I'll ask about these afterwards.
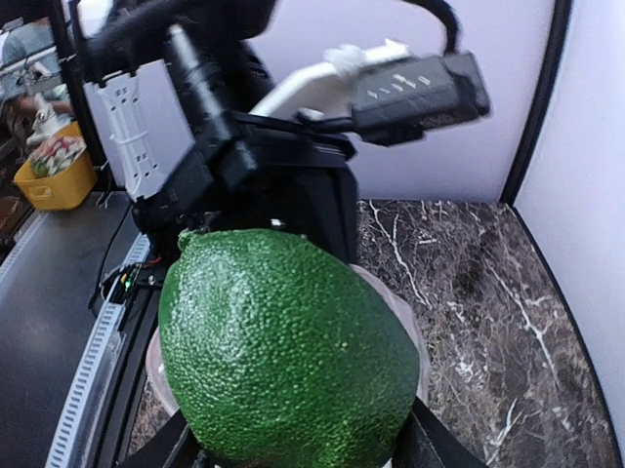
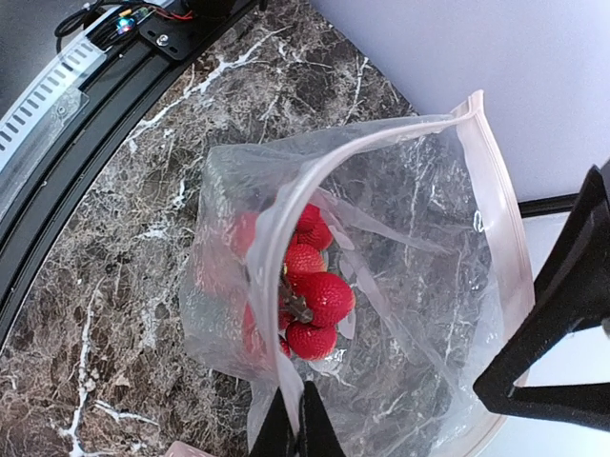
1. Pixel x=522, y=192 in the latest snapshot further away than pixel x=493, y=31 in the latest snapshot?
Yes
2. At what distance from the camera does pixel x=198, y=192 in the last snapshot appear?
33.5 cm
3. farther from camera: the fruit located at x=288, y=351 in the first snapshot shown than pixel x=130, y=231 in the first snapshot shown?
No
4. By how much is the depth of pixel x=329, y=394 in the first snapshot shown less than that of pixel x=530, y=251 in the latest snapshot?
56.1 cm
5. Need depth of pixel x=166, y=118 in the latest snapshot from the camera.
32.2 cm
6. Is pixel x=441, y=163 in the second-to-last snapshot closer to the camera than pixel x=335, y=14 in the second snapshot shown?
No
